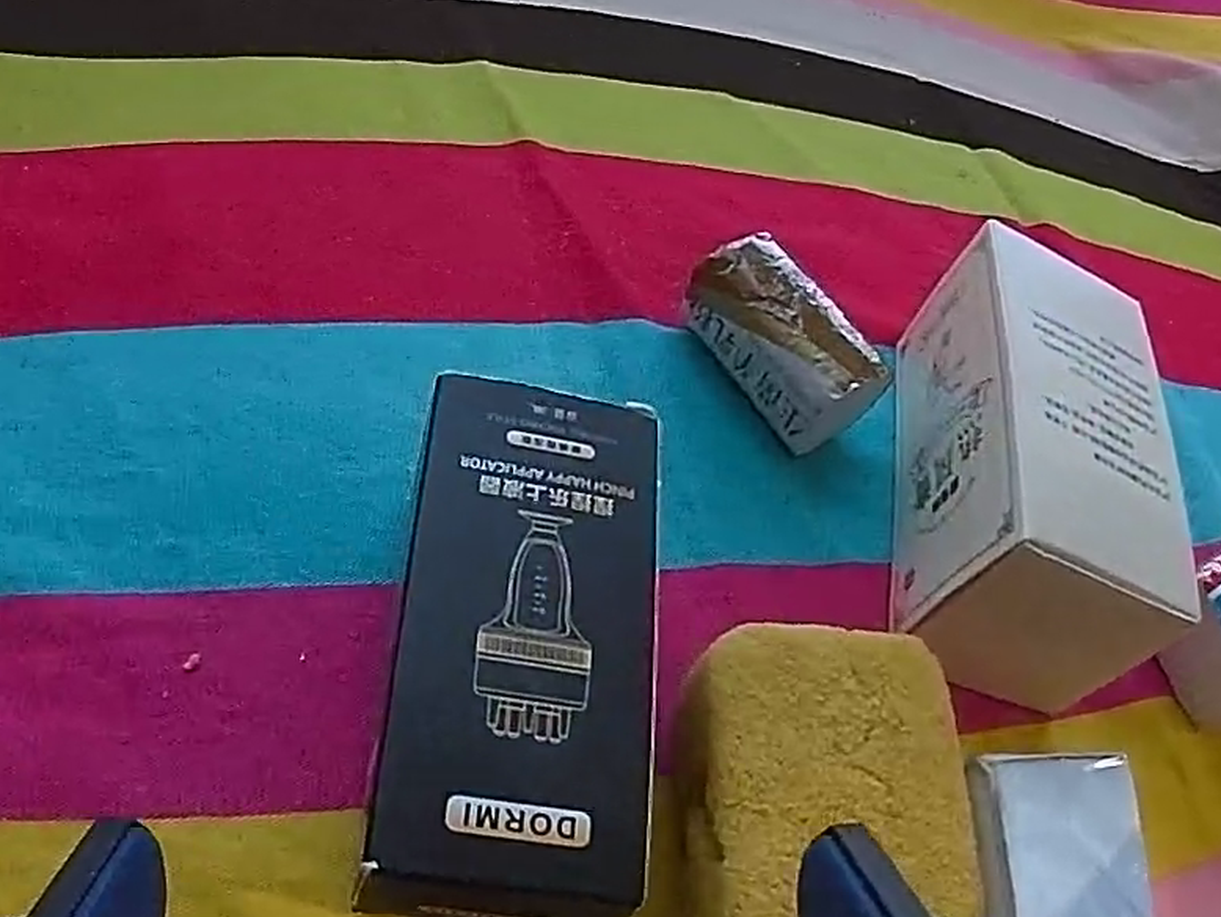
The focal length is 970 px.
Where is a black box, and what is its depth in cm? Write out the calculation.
Position in the image: (515, 740)
Opposite edges: (398, 641), (654, 680)
Span in the image = √((654 - 398)² + (680 - 641)²) = 259 px
True span ≈ 3.7 cm
Depth = focal length × true span / span in the image = 970 × 3.7 / 259 = 13.9 cm
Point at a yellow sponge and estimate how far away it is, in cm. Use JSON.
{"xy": [804, 732], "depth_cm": 14.9}
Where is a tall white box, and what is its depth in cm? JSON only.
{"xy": [1039, 492], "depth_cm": 15.6}
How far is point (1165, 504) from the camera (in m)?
0.16
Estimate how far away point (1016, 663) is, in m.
0.18
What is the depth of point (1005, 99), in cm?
34.2
